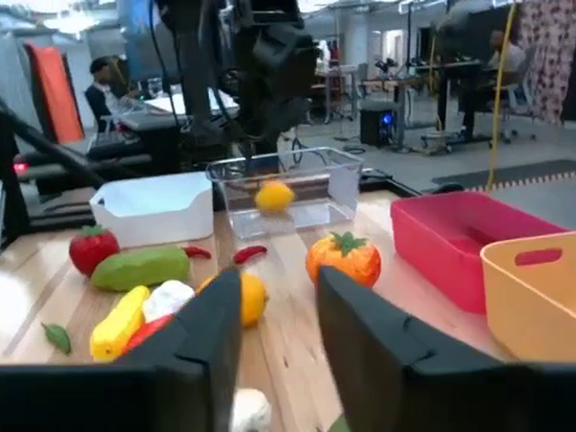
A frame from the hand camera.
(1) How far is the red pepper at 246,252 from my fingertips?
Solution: The Euclidean distance from the gripper fingertips to the red pepper at 246,252 is 439 mm.
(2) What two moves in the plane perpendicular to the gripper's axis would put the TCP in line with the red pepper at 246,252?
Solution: The alignment correction needed for the red pepper at 246,252 in the gripper's own frame is 7 mm to the left and 181 mm down.
